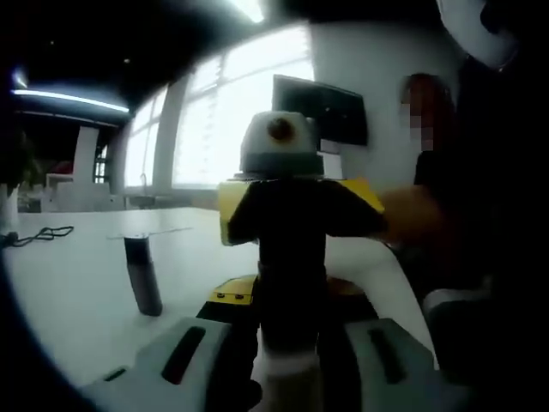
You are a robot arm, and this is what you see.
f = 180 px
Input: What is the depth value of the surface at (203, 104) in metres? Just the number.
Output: 1.80
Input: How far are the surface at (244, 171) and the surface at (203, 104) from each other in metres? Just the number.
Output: 2.18
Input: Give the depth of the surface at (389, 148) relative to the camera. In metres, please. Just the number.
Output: 1.00
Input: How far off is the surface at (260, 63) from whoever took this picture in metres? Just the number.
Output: 1.52
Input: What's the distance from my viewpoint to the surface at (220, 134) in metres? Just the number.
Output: 1.67
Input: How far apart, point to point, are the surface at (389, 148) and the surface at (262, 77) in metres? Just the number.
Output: 1.35
